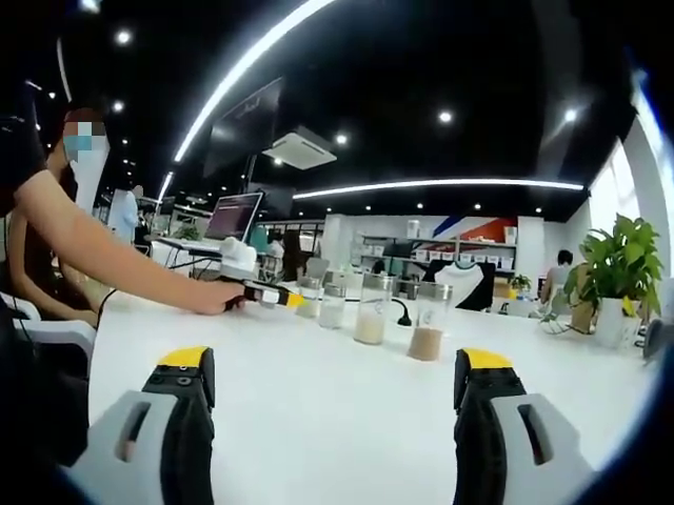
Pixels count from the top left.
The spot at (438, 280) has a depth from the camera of 117.3 cm.
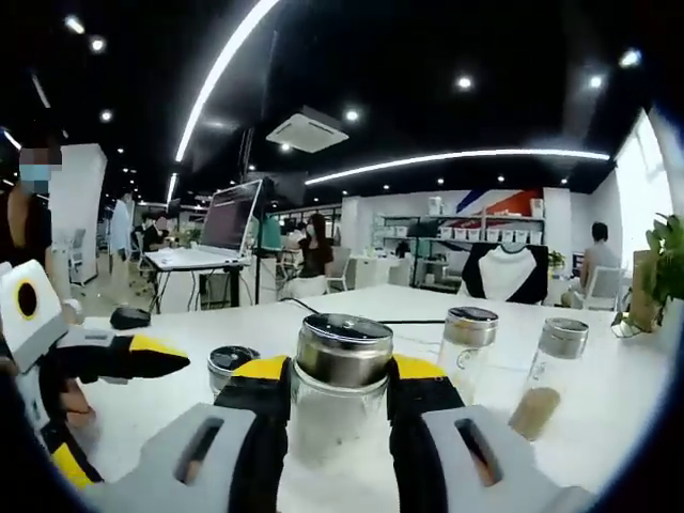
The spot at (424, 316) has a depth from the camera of 57.1 cm.
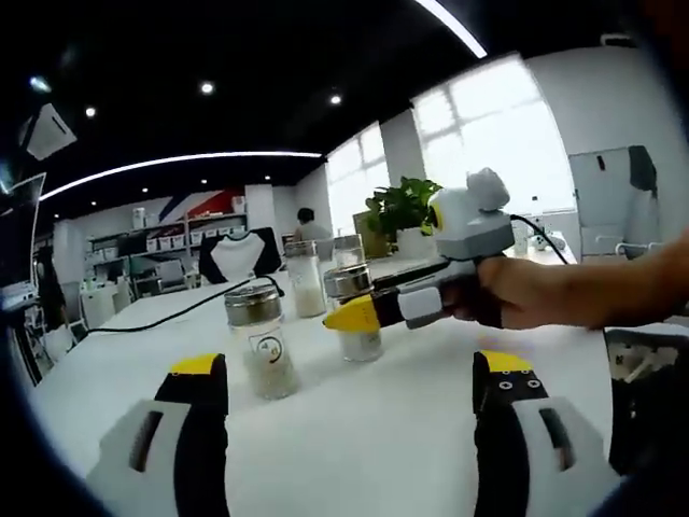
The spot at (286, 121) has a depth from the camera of 320.1 cm.
